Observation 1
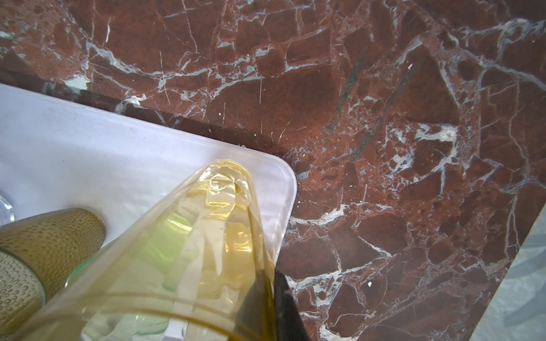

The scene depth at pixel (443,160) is 0.227 m.
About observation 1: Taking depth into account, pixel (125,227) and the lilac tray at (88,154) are 0.081 m apart.
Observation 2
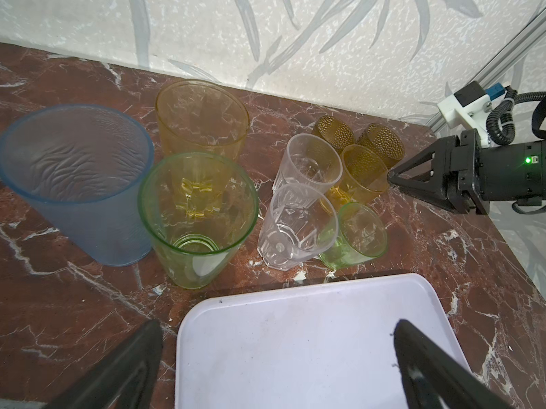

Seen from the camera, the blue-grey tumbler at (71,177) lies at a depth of 0.207 m.
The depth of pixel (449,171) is 0.253 m.
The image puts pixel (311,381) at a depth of 0.257 m.
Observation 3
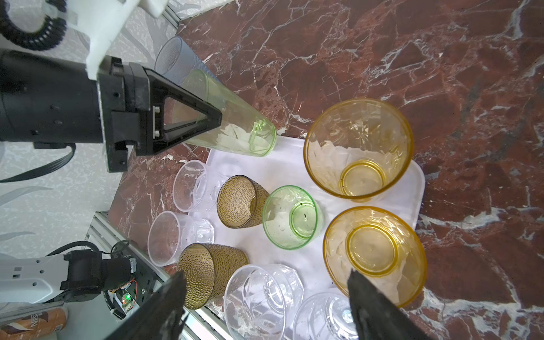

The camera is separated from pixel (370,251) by 0.250 m.
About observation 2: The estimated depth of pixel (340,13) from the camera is 0.435 m.
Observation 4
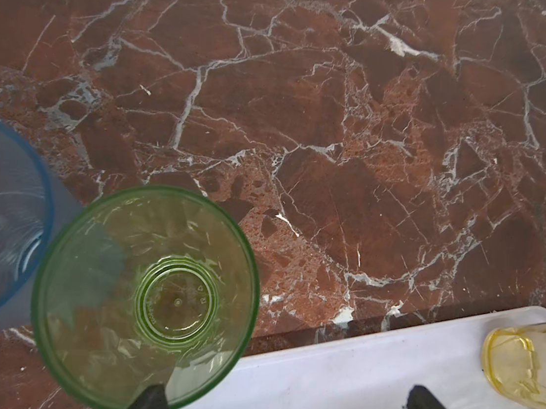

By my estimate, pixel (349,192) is 0.320 m from the camera.
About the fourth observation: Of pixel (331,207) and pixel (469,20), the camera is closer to pixel (331,207).
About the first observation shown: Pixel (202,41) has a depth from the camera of 0.179 m.
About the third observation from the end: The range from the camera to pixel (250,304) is 0.275 m.
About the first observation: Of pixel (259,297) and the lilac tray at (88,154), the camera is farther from the lilac tray at (88,154).
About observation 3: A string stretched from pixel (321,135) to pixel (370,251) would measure 0.167 m.
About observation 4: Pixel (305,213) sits 0.305 m from the camera.
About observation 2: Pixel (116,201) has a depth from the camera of 0.153 m.
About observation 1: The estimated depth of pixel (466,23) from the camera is 0.193 m.
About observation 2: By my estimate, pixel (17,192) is 0.133 m from the camera.
